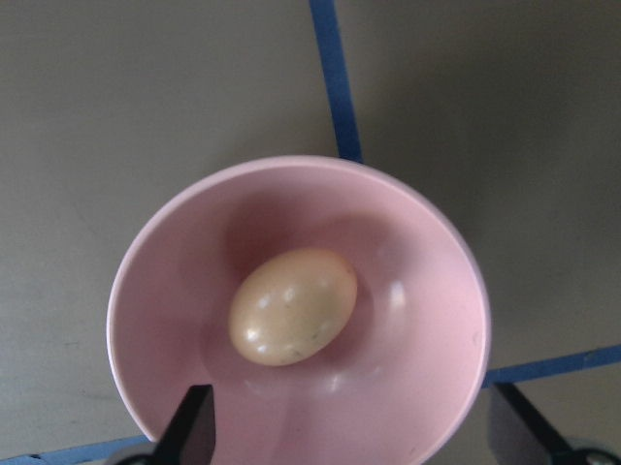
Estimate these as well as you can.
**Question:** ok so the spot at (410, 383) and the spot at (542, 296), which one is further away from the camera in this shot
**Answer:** the spot at (542, 296)

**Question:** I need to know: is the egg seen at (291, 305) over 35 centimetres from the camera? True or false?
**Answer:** false

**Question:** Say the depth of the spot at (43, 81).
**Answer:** 18.8 centimetres

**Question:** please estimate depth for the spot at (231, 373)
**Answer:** 20.4 centimetres

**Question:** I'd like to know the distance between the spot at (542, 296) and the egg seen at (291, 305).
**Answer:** 12.5 centimetres

